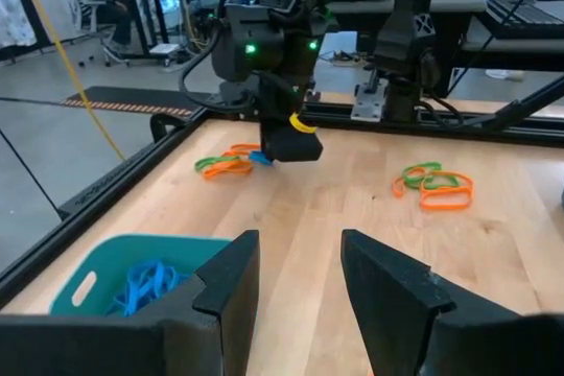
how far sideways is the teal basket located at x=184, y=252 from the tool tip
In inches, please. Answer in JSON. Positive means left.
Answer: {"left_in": 3.5}
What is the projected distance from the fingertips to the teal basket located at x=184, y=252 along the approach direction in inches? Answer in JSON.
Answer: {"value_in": 7.0}
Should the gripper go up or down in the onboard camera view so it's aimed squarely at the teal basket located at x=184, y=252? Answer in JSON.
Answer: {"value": "down"}
